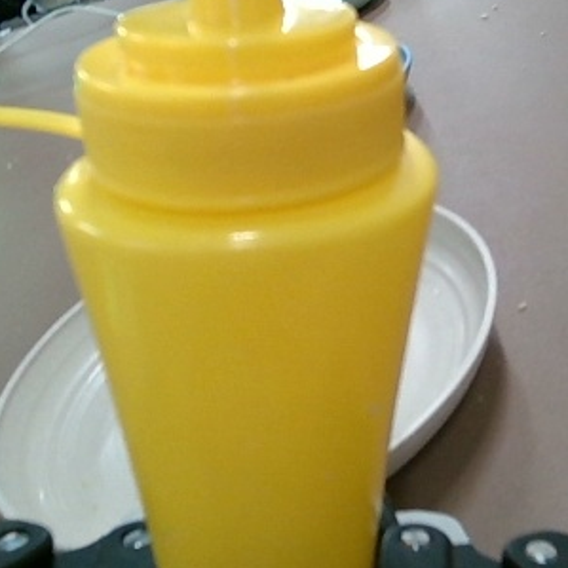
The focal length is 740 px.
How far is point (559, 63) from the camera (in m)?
0.494
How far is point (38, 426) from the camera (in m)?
0.277
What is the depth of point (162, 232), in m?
0.079
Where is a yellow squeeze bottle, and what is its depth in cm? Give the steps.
Pixel: (244, 209)
Opposite edges: (57, 191), (423, 249)
Size in the image = sqrt((423 - 57)**2 + (249 - 191)**2) = 371 px
Real size ~ 4.4 cm
Distance = focal length * real size / size in the image = 740 * 4.4 / 371 = 8.8 cm
